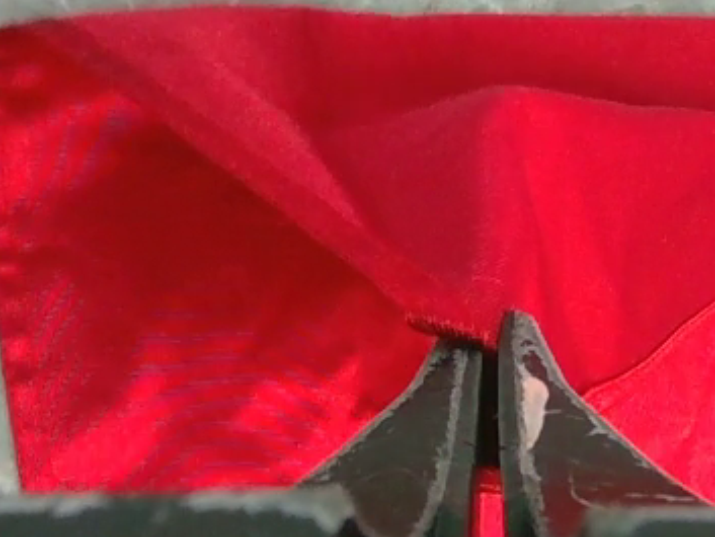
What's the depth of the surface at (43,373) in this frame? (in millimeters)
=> It's 230 mm away.
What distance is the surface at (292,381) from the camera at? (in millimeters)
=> Roughly 247 mm from the viewpoint.
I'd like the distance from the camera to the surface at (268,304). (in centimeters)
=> Estimated at 24.7 cm.
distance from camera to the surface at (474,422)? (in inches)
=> Somewhere near 3.9 in.
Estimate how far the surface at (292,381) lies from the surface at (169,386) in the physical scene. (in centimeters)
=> I get 3.2 cm.
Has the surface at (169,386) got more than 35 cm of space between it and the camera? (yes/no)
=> no
